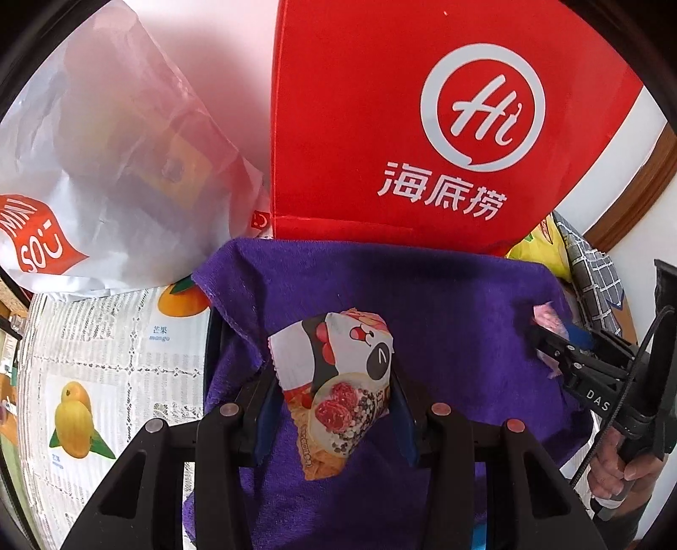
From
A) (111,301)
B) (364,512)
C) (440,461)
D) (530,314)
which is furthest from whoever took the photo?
(530,314)

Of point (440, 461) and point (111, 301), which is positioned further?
point (111, 301)

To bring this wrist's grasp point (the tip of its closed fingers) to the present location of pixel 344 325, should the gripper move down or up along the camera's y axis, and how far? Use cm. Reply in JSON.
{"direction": "up", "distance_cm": 2.3}

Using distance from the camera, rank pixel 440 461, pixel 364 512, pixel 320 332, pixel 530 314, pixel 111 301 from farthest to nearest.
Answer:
pixel 530 314, pixel 111 301, pixel 364 512, pixel 320 332, pixel 440 461

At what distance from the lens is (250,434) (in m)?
0.067

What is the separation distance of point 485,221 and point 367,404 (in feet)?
0.543

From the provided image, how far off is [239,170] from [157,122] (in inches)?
3.53

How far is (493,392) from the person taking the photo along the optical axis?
0.176m

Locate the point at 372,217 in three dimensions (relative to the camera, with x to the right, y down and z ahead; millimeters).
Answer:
(26, -52, 171)

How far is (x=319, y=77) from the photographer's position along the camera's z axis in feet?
0.281

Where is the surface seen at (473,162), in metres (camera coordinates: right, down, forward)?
(0.084, -0.080, 0.127)

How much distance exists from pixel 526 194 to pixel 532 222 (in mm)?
39

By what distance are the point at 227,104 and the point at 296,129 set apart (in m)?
0.115

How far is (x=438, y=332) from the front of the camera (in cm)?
19.5

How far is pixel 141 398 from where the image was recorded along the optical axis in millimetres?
133

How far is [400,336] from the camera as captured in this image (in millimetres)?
188

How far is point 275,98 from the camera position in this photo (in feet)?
0.306

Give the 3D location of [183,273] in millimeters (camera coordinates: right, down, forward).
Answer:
(-110, -15, 168)

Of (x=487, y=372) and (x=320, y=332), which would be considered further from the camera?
(x=487, y=372)

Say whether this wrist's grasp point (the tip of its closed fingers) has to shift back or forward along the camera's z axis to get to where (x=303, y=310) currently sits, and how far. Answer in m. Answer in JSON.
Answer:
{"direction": "forward", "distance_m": 0.054}

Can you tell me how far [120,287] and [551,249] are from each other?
46.1 centimetres

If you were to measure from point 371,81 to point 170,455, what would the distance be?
164mm

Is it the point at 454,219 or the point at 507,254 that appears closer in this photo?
the point at 454,219

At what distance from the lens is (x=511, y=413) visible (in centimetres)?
16.8

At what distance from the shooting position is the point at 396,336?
188 millimetres

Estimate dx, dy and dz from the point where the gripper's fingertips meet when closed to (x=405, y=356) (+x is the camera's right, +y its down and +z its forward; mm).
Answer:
(53, 10, 51)

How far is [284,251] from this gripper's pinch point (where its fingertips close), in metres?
0.083
